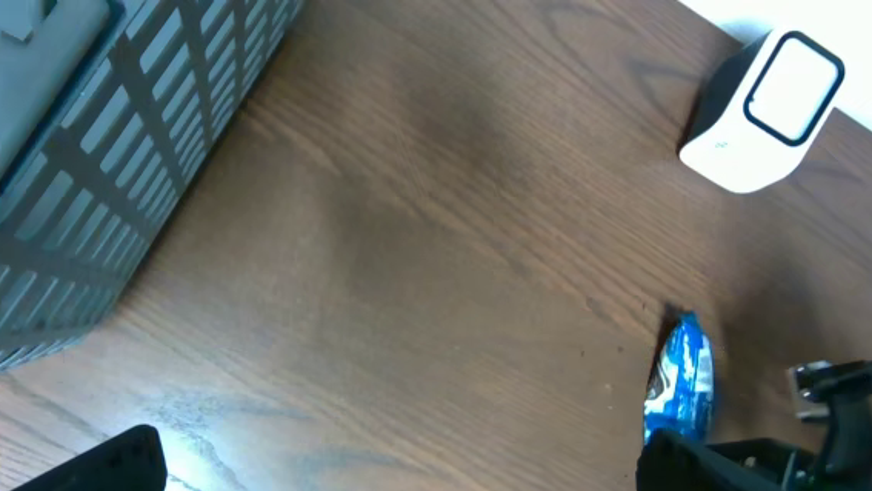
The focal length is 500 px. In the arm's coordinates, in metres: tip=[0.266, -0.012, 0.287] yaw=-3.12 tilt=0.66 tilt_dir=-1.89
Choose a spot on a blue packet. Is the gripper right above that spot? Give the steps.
Blue packet: pixel (680, 385)
Spot straight below the gripper: (297, 380)
Offset right in the image ≈ 0.327 m
Offset up in the image ≈ -0.002 m
Image right, in the arm's axes = (cos(yaw), sin(yaw)) = (cos(-3.12), sin(-3.12)) = (-1.000, -0.022)
Image up, in the arm's axes = (-sin(yaw), cos(yaw)) = (0.022, -1.000)
Move = offset right × image right + offset up × image up = 0.327 × (-1.000, -0.022) + (-0.002) × (0.022, -1.000) = (-0.327, -0.005) m
Target = tip + move = (0.266, -0.012) + (-0.327, -0.005) = (-0.061, -0.017) m
Length of the move = √((-0.327)² + (-0.005)²) = 0.327 m
Lined up (within 0.02 m)? 0.327 ≥ 0.02, so no
